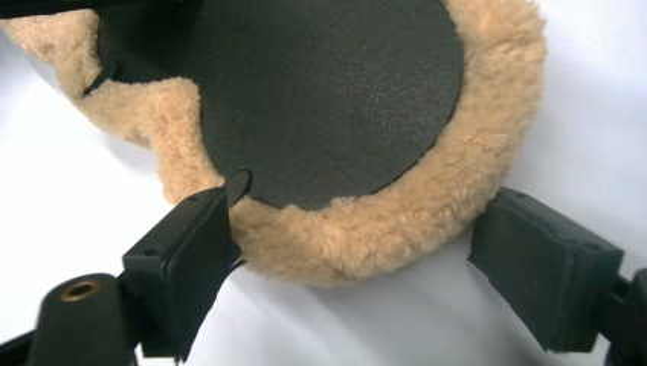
### Camera distance of point (x=557, y=263)?
62 mm.

### Is point (x=380, y=104) or is point (x=104, y=192) the farther one from the camera?
Point (x=104, y=192).

### What's the camera's distance to point (x=151, y=211)?
147 mm.

### In the actual world, point (x=557, y=263) is how far from point (x=380, y=104)?
61 mm.

### distance camera point (x=452, y=258)
108 mm.

### Guess how far point (x=388, y=227) is from the lens.
91 mm.

### depth from camera for point (x=275, y=179)
94 mm.

